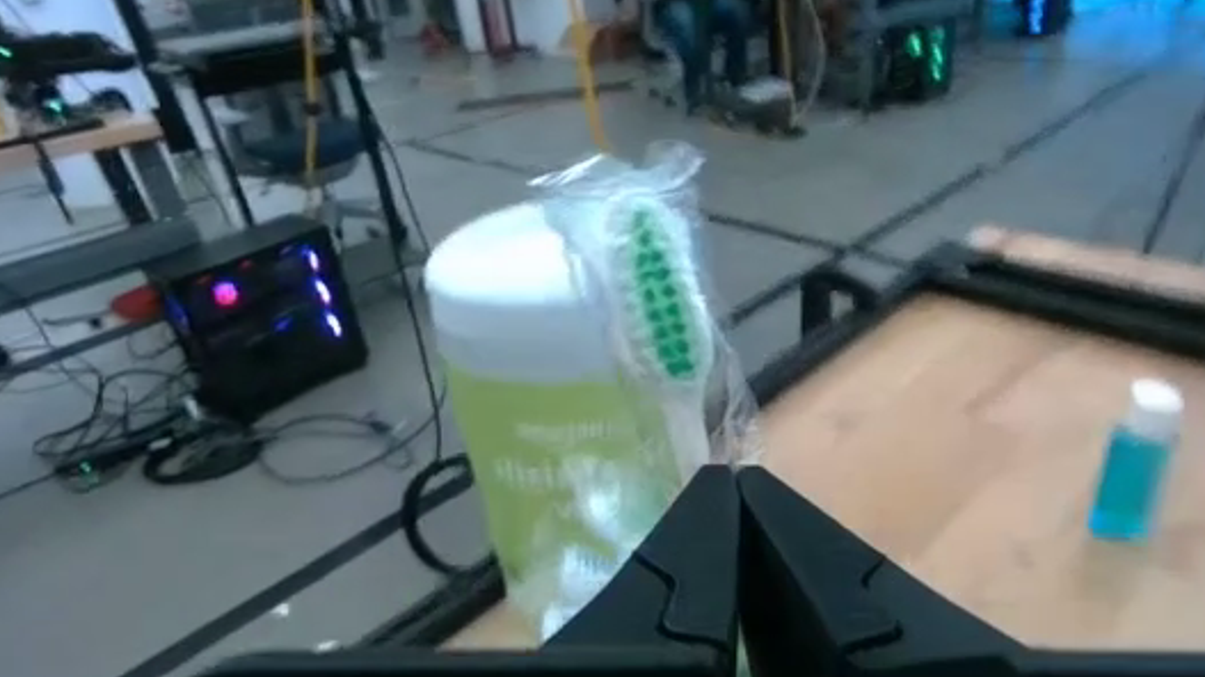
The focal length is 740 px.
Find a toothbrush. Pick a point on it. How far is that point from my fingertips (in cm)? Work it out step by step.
Where the fingertips would meet: at (728, 491), depth ≈ 11.0 cm
Toothbrush: at (661, 307), depth ≈ 11.3 cm
Ahead = object depth - fingertip depth = 11.3 - 11.0 = 0.3 cm
Right of the fingertips ≈ -1.0 cm
Down from the fingertips ≈ -2.7 cm
Straight-line distance = sqrt(ahead^2 + right^2 + down^2) = sqrt(0.3^2 + (-1.0)^2 + (-2.7)^2) = 2.9 cm
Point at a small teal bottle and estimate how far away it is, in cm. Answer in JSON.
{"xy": [1144, 437], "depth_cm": 37.4}
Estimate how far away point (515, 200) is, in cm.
370.6
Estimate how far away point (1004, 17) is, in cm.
578.5
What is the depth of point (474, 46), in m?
6.514
